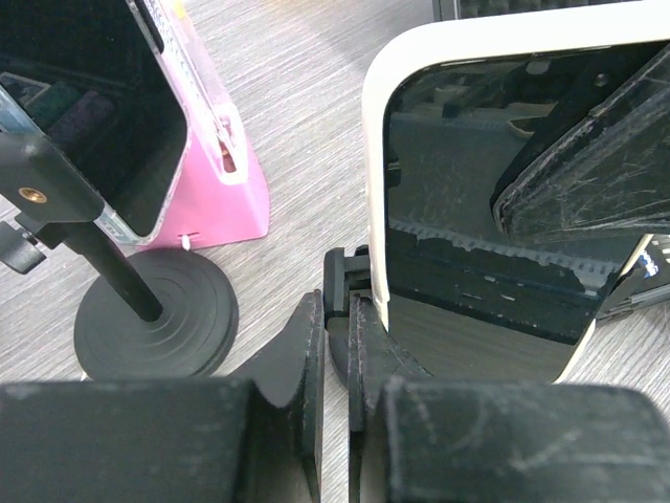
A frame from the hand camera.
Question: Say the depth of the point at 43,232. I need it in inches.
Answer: 7.8in

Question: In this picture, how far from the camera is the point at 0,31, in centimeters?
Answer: 11.8cm

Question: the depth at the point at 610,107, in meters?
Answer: 0.084m

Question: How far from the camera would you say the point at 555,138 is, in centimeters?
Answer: 9.4cm

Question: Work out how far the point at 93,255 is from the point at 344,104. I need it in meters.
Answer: 0.293m

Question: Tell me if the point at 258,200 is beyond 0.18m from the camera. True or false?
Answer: true

